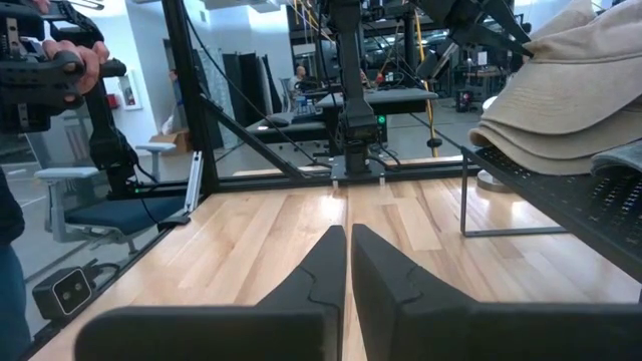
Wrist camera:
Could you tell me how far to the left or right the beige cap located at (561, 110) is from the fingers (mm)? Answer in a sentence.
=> The left/right displacement of the beige cap located at (561, 110) relative to the tool tip is 233 millimetres right.
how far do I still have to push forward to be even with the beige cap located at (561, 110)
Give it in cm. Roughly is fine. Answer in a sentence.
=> Depth-wise, along the approach, the beige cap located at (561, 110) lies in front of the fingers by 23 centimetres.
